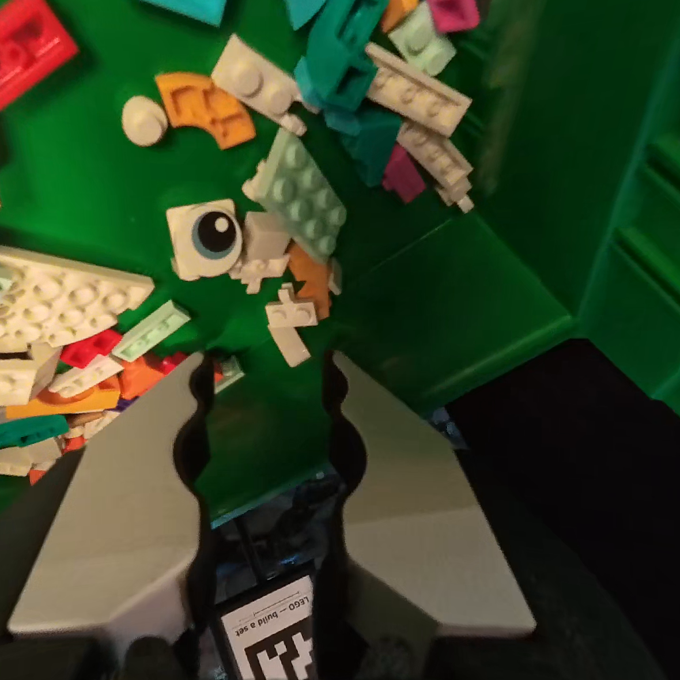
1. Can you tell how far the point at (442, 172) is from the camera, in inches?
5.4
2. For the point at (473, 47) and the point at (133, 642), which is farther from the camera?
point at (473, 47)
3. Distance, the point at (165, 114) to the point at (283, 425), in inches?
3.9
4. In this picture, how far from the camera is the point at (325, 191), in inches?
4.6
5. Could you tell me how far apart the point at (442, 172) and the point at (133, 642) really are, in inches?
5.1
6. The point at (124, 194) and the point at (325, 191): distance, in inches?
1.8
